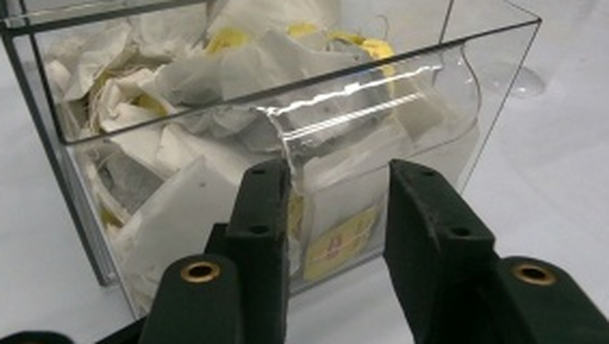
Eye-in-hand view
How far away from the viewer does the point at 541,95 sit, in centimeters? approximately 32 centimeters
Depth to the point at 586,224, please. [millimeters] approximately 232 millimeters
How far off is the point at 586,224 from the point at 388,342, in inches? approximately 5 inches
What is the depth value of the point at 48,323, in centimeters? approximately 17 centimeters
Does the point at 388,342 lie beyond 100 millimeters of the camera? yes
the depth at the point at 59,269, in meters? approximately 0.19 meters
